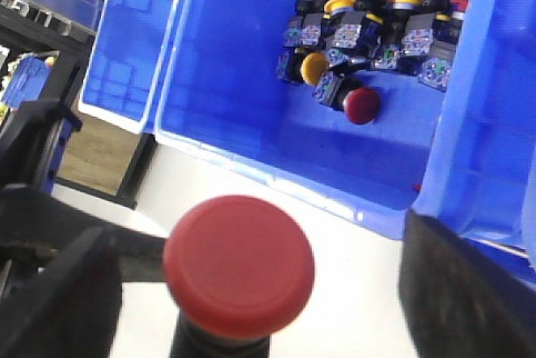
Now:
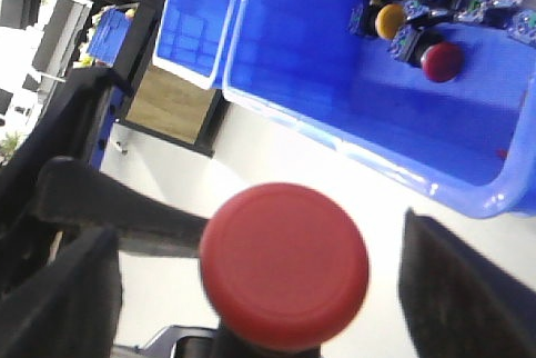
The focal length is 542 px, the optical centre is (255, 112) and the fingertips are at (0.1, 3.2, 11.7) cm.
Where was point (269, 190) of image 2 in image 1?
[226, 201]
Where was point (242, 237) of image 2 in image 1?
[203, 242]
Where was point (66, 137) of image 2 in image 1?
[15, 167]
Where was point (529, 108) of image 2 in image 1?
[439, 139]
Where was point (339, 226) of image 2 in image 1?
[288, 231]
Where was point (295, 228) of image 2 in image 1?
[249, 233]
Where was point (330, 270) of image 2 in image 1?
[281, 268]
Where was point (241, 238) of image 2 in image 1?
[202, 244]
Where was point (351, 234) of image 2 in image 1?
[299, 238]
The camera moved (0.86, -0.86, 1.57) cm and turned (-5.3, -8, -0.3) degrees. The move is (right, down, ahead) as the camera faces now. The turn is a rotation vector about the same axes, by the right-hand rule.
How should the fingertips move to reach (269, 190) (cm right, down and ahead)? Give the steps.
Same point in image 1: (226, 201)
Lens distortion: small
With the camera's turn undone = (226, 201) rotated by (5.3, 8, 0.3) degrees = (301, 150)
Parallax in y = 150 - 190 = -40 px
Pixels from centre = 150 - 112 = 38 px
Depth = (focal length * move down - pixels from centre * move ahead) / parallax = (542 * (-0.86) - 38 * 1.57) / (-40) = (-466.12 - 59.66) / (-40) = -525.78 / (-40) = 13.1 cm
Right of the camera = (x - centre x) * depth / focal length = (269 - 255) * 13.1 / 542 = 0.3 cm
Down from the camera = (y - centre y) * depth / focal length = (190 - 112) * 13.1 / 542 = 1.9 cm
From the fingertips = (right, down, depth) - fingertips = (0.3, 1.9, 13.1) - (0.1, 3.2, 11.7) = (0.2, -1.3, 1.4) cm
If I closed now, would that point be between the fingertips? no
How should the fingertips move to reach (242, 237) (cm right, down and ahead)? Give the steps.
Same point in image 1: (203, 242)
Lens distortion: small
With the camera's turn undone = (203, 242) rotated by (5.3, 8, 0.3) degrees = (279, 189)
Parallax in y = 189 - 237 = -48 px
Pixels from centre = 189 - 112 = 77 px
Depth = (focal length * move down - pixels from centre * move ahead) / parallax = (542 * (-0.86) - 77 * 1.57) / (-48) = (-466.12 - 120.89) / (-48) = -587.01 / (-48) = 12.2 cm
Right of the camera = (x - centre x) * depth / focal length = (242 - 255) * 12.2 / 542 = -0.3 cm
Down from the camera = (y - centre y) * depth / focal length = (237 - 112) * 12.2 / 542 = 2.8 cm
From the fingertips = (right, down, depth) - fingertips = (-0.3, 2.8, 12.2) - (0.1, 3.2, 11.7) = (-0.4, -0.4, 0.5) cm
If I closed now, would that point be between the fingertips? maybe
